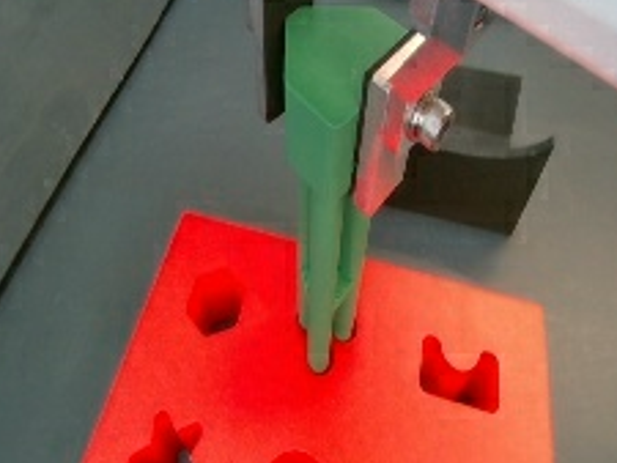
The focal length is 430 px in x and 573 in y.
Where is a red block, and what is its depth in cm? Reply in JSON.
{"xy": [429, 445], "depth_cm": 21.5}
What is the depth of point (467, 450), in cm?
21.3
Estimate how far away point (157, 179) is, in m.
0.365
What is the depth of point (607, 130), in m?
0.379
